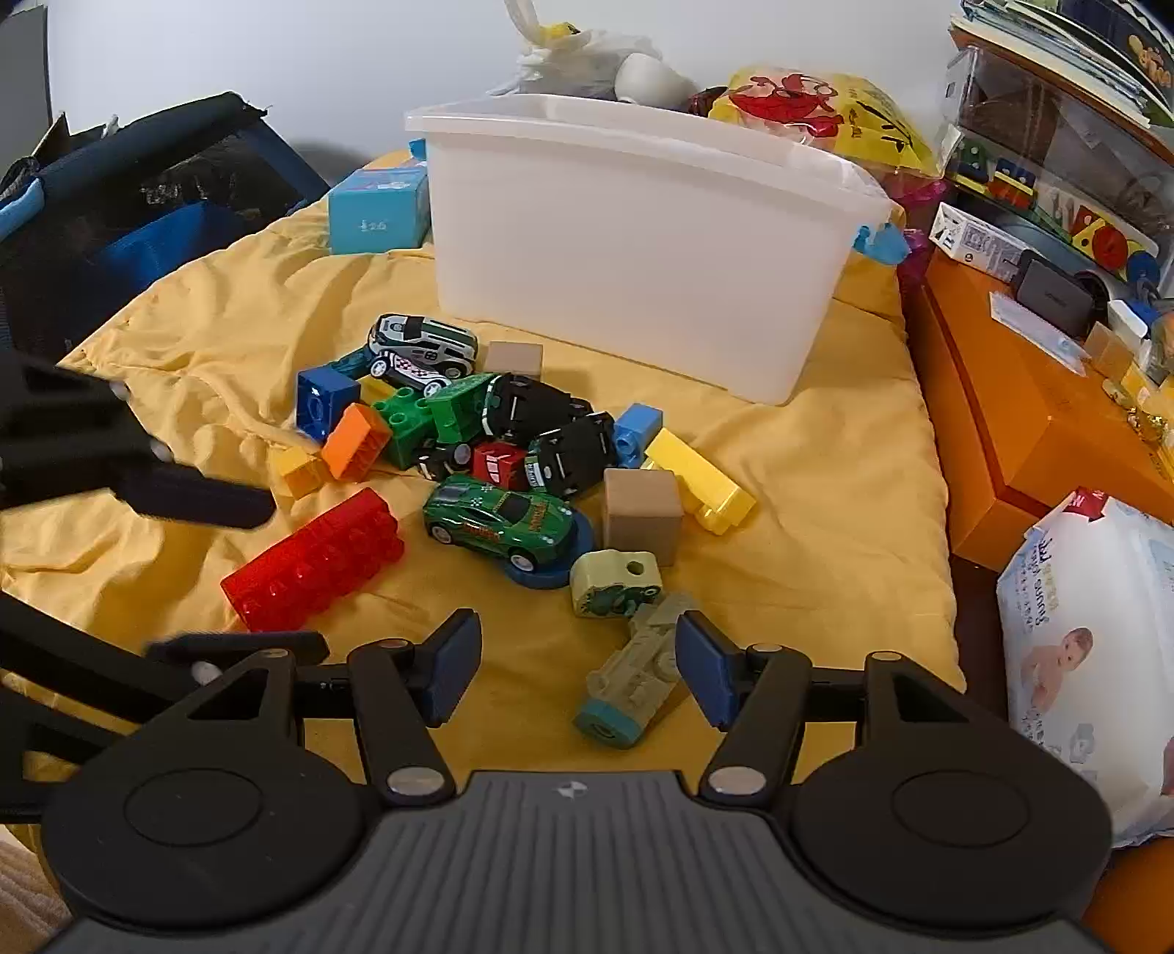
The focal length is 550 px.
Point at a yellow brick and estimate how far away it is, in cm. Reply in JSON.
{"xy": [701, 481], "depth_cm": 22.3}
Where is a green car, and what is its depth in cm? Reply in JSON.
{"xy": [503, 518], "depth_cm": 20.3}
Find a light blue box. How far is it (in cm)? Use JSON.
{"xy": [378, 210], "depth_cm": 39.2}
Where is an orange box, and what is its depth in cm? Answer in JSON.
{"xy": [1028, 426], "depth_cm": 20.3}
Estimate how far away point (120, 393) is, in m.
0.13
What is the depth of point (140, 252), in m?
0.50
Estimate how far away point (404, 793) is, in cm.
5.2
